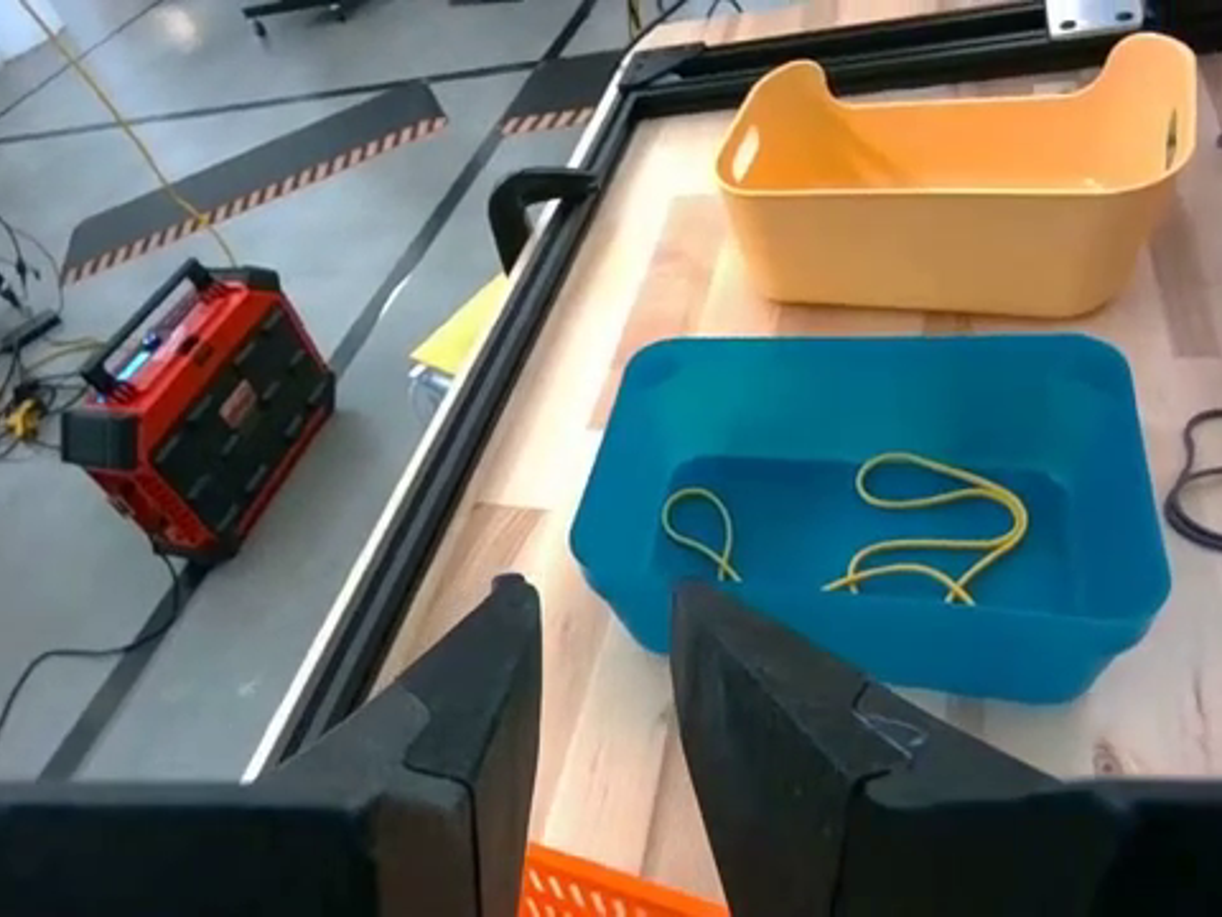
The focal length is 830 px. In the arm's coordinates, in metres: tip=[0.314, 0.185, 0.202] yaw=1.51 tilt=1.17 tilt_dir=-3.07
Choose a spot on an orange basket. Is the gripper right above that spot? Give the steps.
Orange basket: at (556, 877)
Spot straight below the gripper: below the image
Offset right in the image ~ -0.052 m
Offset up in the image ~ 0.025 m
Image right, in the arm's axes = (cos(yaw), sin(yaw)) = (cos(1.51), sin(1.51)) = (0.061, 0.998)
Image up, in the arm's axes = (-sin(yaw), cos(yaw)) = (-0.998, 0.061)
Move = offset right * image right + offset up * image up = -0.052 * (0.061, 0.998) + 0.025 * (-0.998, 0.061) = (-0.028, -0.050) m
Target = tip + move = (0.314, 0.185) + (-0.028, -0.050) = (0.286, 0.135) m
Distance to move = sqrt((-0.028)**2 + (-0.050)**2) = 0.057 m
Lined up (within 0.02 m)? 0.057 >= 0.02, so no
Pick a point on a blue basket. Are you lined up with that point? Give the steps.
Blue basket: at (754, 419)
Spot straight below the gripper: below the image
Offset right in the image ~ 0.041 m
Offset up in the image ~ 0.220 m
Image right, in the arm's axes = (cos(yaw), sin(yaw)) = (cos(1.51), sin(1.51)) = (0.061, 0.998)
Image up, in the arm's axes = (-sin(yaw), cos(yaw)) = (-0.998, 0.061)
Move = offset right * image right + offset up * image up = 0.041 * (0.061, 0.998) + 0.220 * (-0.998, 0.061) = (-0.217, 0.054) m
Target = tip + move = (0.314, 0.185) + (-0.217, 0.054) = (0.097, 0.239) m
Distance to move = sqrt((-0.217)**2 + 0.054**2) = 0.224 m
Lined up (within 0.02 m)? 0.224 >= 0.02, so no
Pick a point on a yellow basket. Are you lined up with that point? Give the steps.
Yellow basket: at (963, 205)
Spot straight below the gripper: below the image
Offset right in the image ~ 0.149 m
Offset up in the image ~ 0.275 m
Image right, in the arm's axes = (cos(yaw), sin(yaw)) = (cos(1.51), sin(1.51)) = (0.061, 0.998)
Image up, in the arm's axes = (-sin(yaw), cos(yaw)) = (-0.998, 0.061)
Move = offset right * image right + offset up * image up = 0.149 * (0.061, 0.998) + 0.275 * (-0.998, 0.061) = (-0.265, 0.165) m
Target = tip + move = (0.314, 0.185) + (-0.265, 0.165) = (0.049, 0.350) m
Distance to move = sqrt((-0.265)**2 + 0.165**2) = 0.312 m
Lined up (within 0.02 m)? 0.312 >= 0.02, so no
